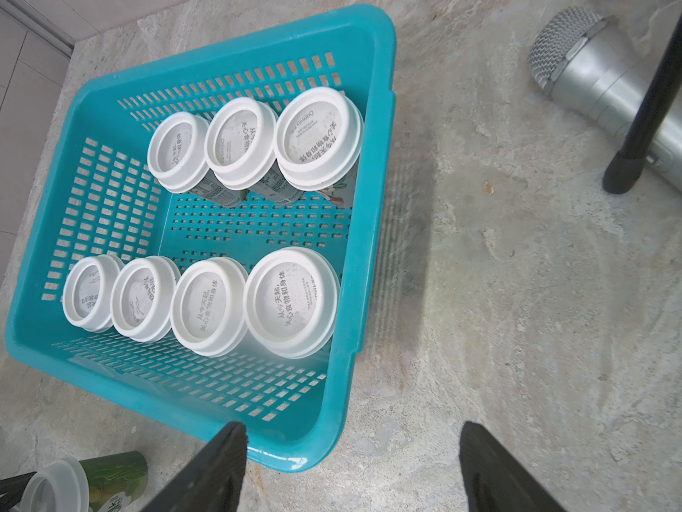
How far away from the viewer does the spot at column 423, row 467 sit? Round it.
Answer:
21 centimeters
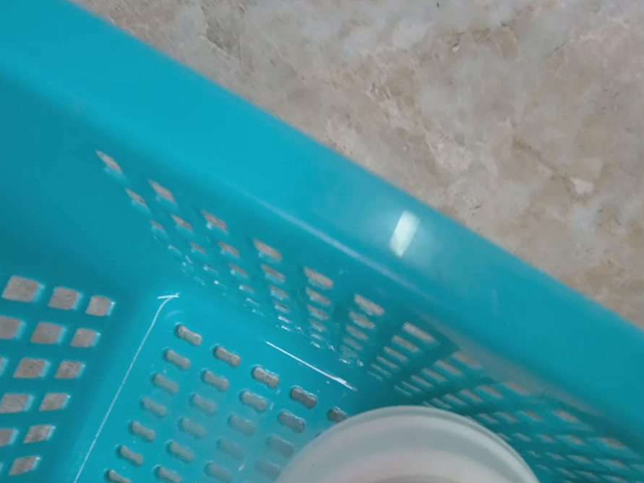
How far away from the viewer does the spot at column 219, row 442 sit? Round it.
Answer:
18 centimeters
